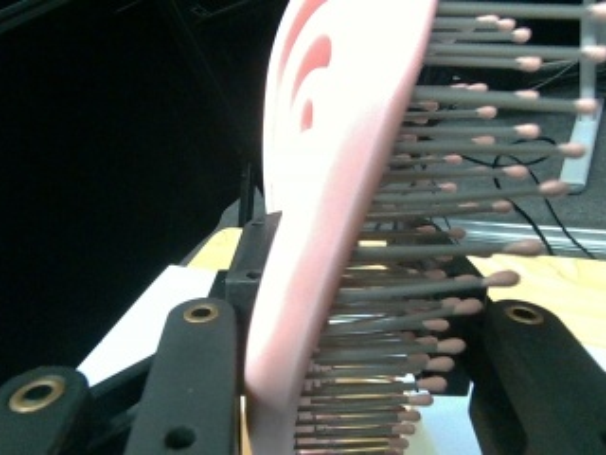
What's the range from the camera to the bristles at (x=427, y=285) (cm)? Round it. Use a full sentence.
The picture puts the bristles at (x=427, y=285) at a depth of 7 cm.
Point (x=298, y=372) closer than point (x=82, y=211)?
yes
Quick one: how much further out is point (x=16, y=63) than point (x=277, y=402) (cm)? Round it. Use a full sentence.
Point (x=16, y=63) sits deeper in the scene than point (x=277, y=402), by 84 cm.
